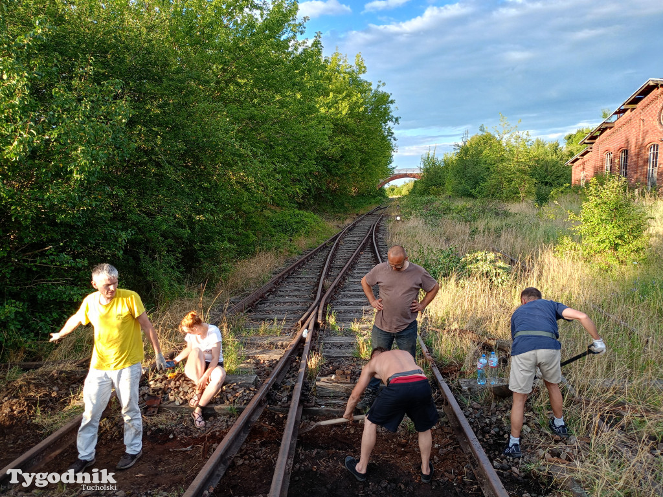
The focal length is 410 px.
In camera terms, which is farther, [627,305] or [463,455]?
[627,305]

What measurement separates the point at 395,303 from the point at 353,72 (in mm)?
33090

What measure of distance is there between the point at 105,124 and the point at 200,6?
26.5ft

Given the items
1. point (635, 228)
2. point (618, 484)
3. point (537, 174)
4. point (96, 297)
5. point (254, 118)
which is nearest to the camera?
point (618, 484)

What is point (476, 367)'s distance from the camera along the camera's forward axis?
585cm

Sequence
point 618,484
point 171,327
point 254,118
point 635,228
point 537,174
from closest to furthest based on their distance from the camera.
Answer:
point 618,484, point 171,327, point 635,228, point 254,118, point 537,174

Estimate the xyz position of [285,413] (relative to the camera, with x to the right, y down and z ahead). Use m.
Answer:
(-0.56, 1.98, 4.88)

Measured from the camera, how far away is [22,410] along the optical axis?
4723mm

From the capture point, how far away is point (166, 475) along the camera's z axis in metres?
3.84

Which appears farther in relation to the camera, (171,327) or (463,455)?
(171,327)

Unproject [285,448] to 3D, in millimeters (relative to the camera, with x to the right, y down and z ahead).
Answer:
(-443, 1916, 3887)

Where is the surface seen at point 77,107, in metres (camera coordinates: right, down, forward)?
(-3.45, -1.91, 5.52)

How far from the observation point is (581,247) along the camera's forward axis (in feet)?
35.4

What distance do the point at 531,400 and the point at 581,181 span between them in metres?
33.4

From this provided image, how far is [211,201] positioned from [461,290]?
597cm

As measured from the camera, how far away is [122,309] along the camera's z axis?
404cm

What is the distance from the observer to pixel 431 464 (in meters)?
4.01

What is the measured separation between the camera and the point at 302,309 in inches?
348

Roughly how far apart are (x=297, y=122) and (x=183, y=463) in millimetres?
13346

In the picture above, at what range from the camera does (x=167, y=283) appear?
7.90 m

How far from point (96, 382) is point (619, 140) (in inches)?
1336

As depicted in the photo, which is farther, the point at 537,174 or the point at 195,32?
the point at 537,174

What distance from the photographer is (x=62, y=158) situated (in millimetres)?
5430
